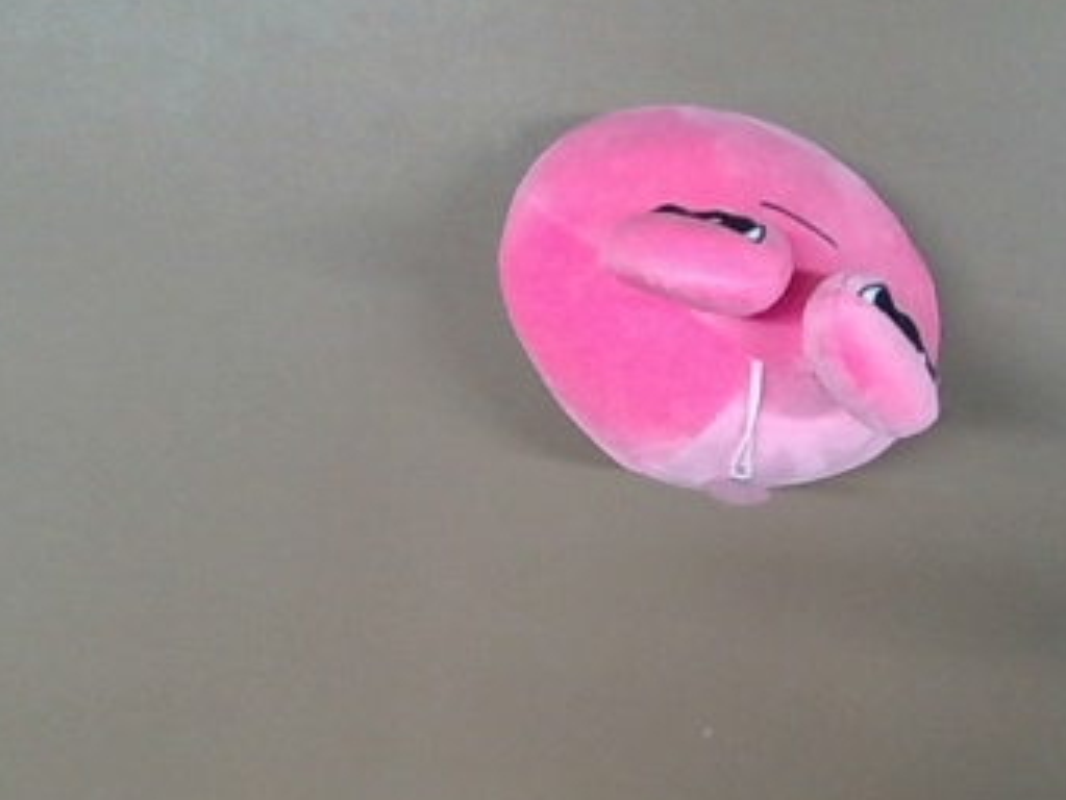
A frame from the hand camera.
The range from the camera to the pink toy is 38.6 cm.
Side to side, the width of the pink toy is about 15.1 cm.
